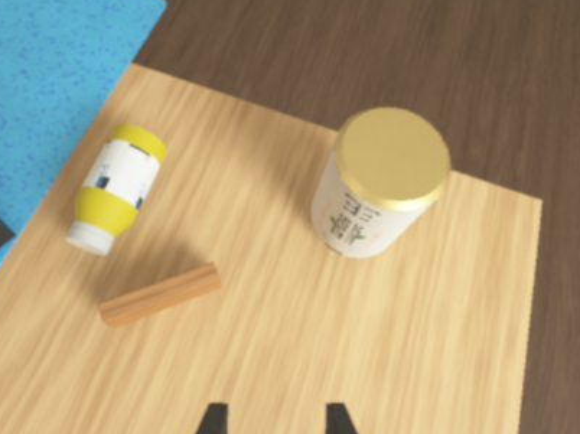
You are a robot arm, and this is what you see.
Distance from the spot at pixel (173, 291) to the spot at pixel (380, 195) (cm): 15.5 cm
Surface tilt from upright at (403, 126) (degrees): 90°
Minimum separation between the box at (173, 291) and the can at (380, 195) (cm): 8.6 cm
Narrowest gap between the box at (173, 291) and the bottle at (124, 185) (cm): 3.6 cm
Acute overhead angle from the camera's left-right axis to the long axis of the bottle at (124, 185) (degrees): 73°
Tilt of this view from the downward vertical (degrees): 22°
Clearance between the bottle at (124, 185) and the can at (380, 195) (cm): 12.6 cm
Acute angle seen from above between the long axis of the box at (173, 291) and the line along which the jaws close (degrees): 23°
